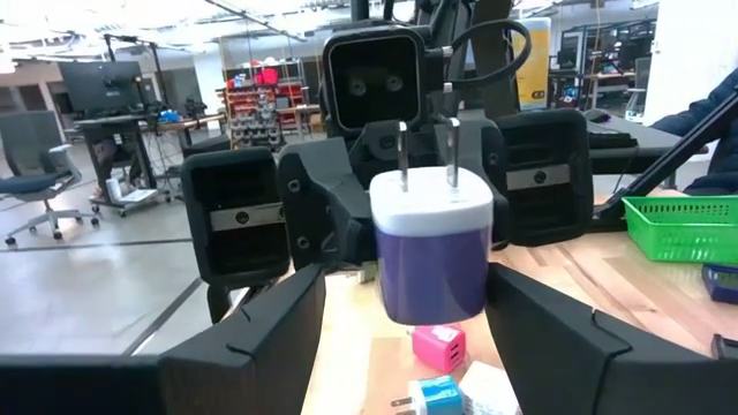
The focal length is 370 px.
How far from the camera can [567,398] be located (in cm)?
6.8

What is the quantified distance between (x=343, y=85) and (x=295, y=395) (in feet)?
0.46

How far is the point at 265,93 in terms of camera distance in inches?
178.86

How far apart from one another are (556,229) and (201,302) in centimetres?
224.9

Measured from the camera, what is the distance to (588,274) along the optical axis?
466mm

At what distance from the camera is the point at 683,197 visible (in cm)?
53.4

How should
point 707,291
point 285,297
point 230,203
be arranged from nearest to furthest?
point 285,297
point 230,203
point 707,291

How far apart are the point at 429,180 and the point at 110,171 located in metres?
4.38

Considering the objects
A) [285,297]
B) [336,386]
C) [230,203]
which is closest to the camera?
[285,297]

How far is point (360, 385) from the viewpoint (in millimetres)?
331

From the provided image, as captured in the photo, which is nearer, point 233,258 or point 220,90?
point 233,258

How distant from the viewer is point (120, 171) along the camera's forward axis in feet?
12.94

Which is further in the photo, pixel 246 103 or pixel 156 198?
pixel 246 103

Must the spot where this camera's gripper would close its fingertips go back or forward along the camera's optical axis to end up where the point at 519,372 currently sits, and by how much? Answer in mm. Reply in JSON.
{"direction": "back", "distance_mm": 24}

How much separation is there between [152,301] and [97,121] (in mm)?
2095

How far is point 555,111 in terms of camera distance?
174mm

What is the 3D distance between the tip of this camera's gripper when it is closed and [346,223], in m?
0.02

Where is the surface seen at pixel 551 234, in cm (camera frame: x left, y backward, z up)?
(-8.4, -17.3, -1.1)

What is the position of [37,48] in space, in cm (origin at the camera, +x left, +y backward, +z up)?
(355.1, -392.1, 171.6)

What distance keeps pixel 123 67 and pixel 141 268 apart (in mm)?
2014

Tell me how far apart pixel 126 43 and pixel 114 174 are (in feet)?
4.77

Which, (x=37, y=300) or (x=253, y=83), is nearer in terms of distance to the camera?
(x=37, y=300)

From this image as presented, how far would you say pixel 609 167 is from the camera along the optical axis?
0.80 metres

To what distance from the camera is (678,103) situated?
11.374 feet

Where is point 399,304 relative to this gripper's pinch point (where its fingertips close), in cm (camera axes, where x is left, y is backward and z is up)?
(0.3, 1.3, -0.5)

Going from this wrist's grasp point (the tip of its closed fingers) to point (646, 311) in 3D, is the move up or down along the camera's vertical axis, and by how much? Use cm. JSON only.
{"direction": "down", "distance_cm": 8.8}

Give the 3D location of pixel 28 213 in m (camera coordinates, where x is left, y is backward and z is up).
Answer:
(3.519, -3.775, -0.032)
